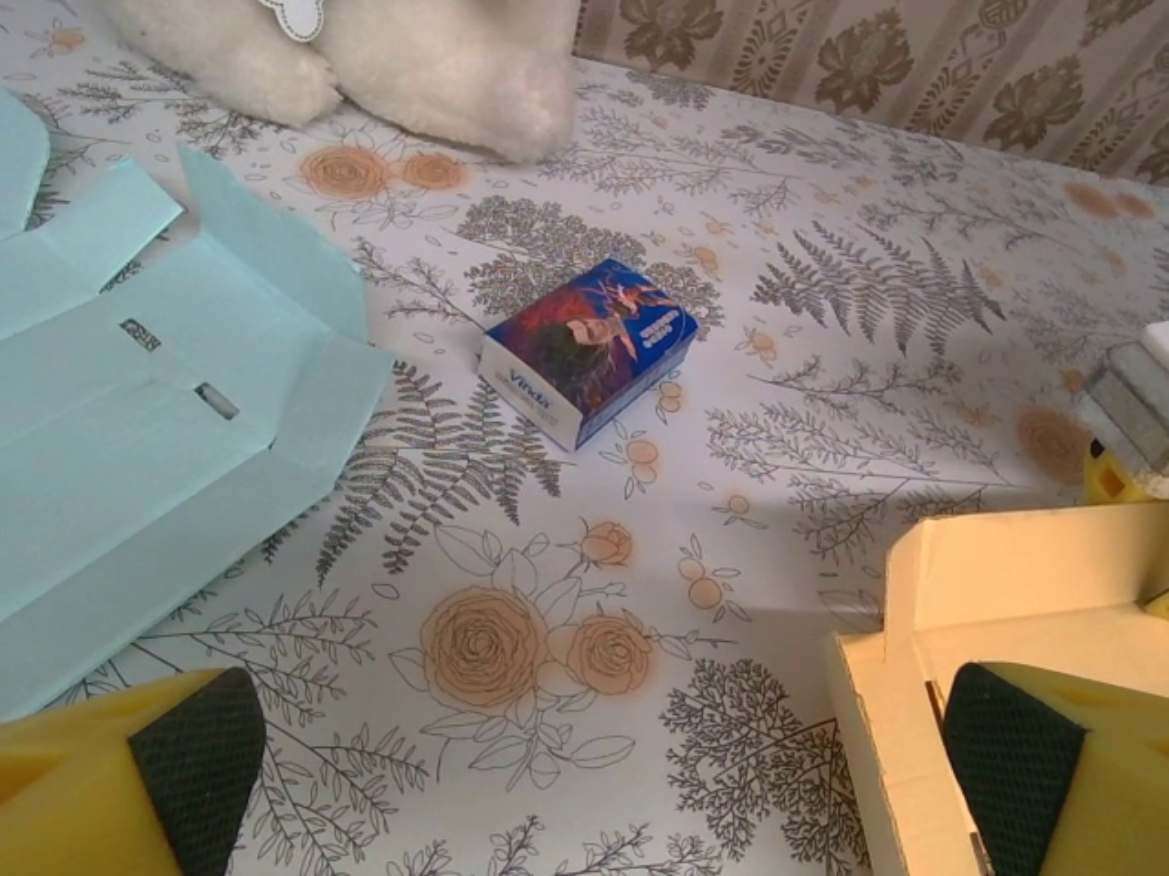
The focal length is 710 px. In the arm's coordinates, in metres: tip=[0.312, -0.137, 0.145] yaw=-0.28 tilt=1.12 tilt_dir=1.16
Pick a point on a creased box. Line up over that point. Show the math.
Creased box: pixel (185, 406)
Where the gripper would land: (485, 844)
Gap right in the image ≈ -0.115 m
Gap up in the image ≈ 0.127 m
Image right, in the arm's axes = (cos(yaw), sin(yaw)) = (cos(-0.28), sin(-0.28)) = (0.961, -0.276)
Image up, in the arm's axes = (-sin(yaw), cos(yaw)) = (0.276, 0.961)
Move = gap right * image right + gap up * image up = -0.115 * (0.961, -0.276) + 0.127 * (0.276, 0.961) = (-0.075, 0.154) m
Target = tip + move = (0.312, -0.137) + (-0.075, 0.154) = (0.237, 0.017) m
Length of the move = sqrt((-0.075)^2 + 0.154^2) = 0.171 m
Lined up to begin with (within 0.02 m)? 0.171 >= 0.02, so no
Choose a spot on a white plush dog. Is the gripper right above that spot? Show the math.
White plush dog: pixel (468, 72)
Where the gripper would land: (485, 844)
Gap right in the image ≈ -0.040 m
Gap up in the image ≈ 0.298 m
Image right, in the arm's axes = (cos(yaw), sin(yaw)) = (cos(-0.28), sin(-0.28)) = (0.961, -0.276)
Image up, in the arm's axes = (-sin(yaw), cos(yaw)) = (0.276, 0.961)
Move = gap right * image right + gap up * image up = -0.040 * (0.961, -0.276) + 0.298 * (0.276, 0.961) = (0.044, 0.297) m
Target = tip + move = (0.312, -0.137) + (0.044, 0.297) = (0.356, 0.160) m
Length of the move = sqrt(0.044^2 + 0.297^2) = 0.300 m
Lined up (within 0.02 m)? 0.300 >= 0.02, so no
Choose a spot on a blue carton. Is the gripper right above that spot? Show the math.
Blue carton: pixel (587, 347)
Where the gripper would land: (485, 844)
Gap right in the image ≈ 0.021 m
Gap up in the image ≈ 0.160 m
Image right, in the arm's axes = (cos(yaw), sin(yaw)) = (cos(-0.28), sin(-0.28)) = (0.961, -0.276)
Image up, in the arm's axes = (-sin(yaw), cos(yaw)) = (0.276, 0.961)
Move = gap right * image right + gap up * image up = 0.021 * (0.961, -0.276) + 0.160 * (0.276, 0.961) = (0.064, 0.148) m
Target = tip + move = (0.312, -0.137) + (0.064, 0.148) = (0.376, 0.011) m
Length of the move = sqrt(0.064^2 + 0.148^2) = 0.161 m
Lined up (within 0.02 m)? 0.161 >= 0.02, so no
